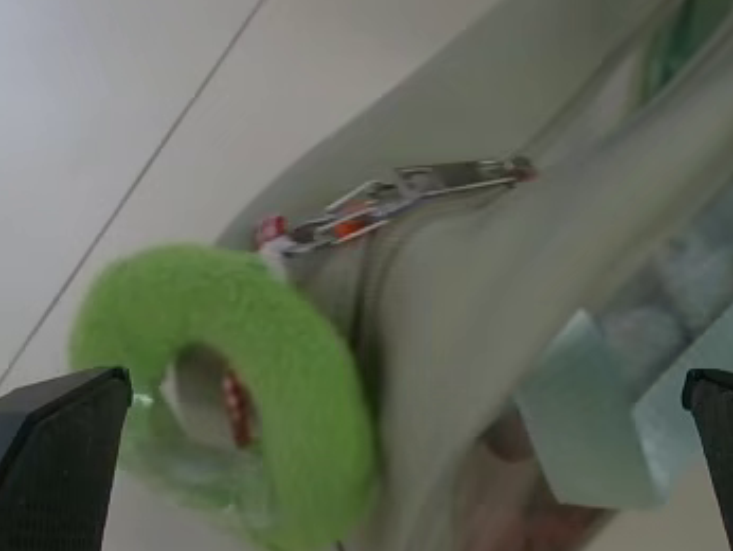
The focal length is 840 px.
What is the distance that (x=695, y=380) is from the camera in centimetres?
10.9

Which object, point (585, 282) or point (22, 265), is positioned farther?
point (22, 265)

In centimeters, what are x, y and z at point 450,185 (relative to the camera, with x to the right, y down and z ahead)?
(1.8, -1.9, 18.3)

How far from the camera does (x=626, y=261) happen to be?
18.2cm

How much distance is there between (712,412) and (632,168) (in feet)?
0.333

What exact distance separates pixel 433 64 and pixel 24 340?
0.752 ft

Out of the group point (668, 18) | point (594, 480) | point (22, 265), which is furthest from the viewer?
point (22, 265)

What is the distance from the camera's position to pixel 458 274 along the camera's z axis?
0.558ft

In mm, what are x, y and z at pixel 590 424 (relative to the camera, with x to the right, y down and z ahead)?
(50, 34, 187)

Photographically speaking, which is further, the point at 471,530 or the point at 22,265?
the point at 22,265

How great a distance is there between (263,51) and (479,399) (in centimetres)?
36.7

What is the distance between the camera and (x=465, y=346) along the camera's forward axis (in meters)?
0.163

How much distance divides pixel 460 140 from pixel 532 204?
3.2 cm

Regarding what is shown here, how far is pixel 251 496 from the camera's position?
170 mm

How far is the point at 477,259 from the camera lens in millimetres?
172

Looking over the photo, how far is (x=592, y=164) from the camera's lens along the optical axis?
195mm

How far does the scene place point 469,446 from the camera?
0.522 feet

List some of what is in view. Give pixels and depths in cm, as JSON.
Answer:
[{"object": "keychain", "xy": [234, 388], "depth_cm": 16.7}]
